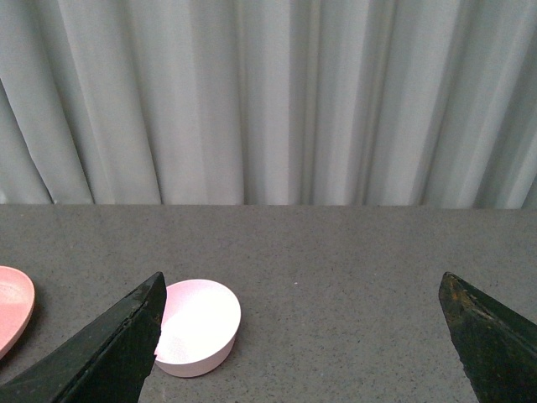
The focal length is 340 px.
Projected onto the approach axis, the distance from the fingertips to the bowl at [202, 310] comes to 9 inches.
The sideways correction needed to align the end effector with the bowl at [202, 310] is 4 inches to the left.
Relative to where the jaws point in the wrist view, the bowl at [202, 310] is 11 inches down.
